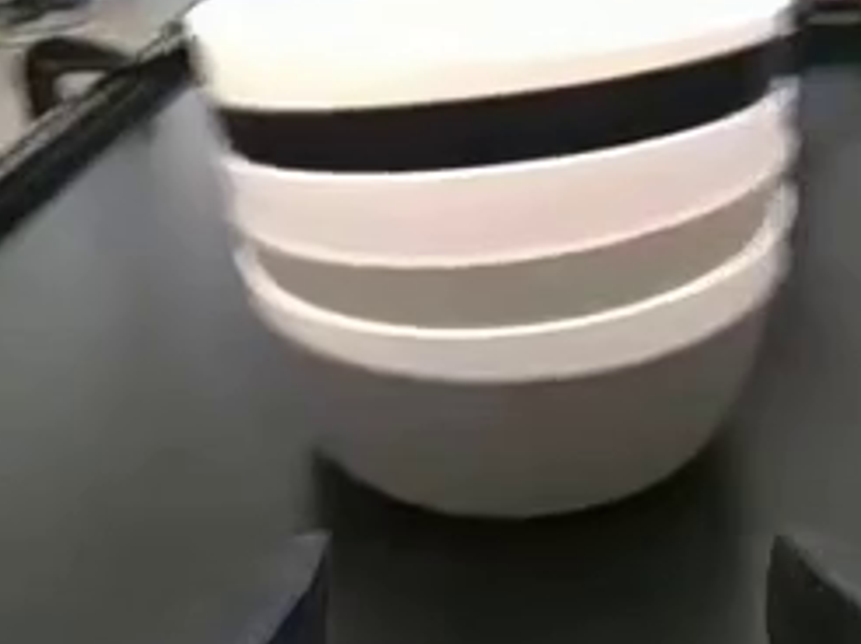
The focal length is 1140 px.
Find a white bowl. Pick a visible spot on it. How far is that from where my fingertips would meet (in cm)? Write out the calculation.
Where the fingertips would meet: pixel (558, 590), depth ≈ 11.0 cm
White bowl: pixel (526, 418), depth ≈ 28.7 cm
Forward = object depth − fingertip depth = 28.7 − 11.0 = 17.7 cm
Right of the fingertips ≈ 0.8 cm
Down from the fingertips ≈ -1.2 cm
Total distance = √(forward² + right² + down²) = √(17.7² + 0.8² + (-1.2)²) = 17.8 cm
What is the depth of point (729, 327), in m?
0.298
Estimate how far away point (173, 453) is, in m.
0.371
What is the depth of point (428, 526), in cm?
33.0
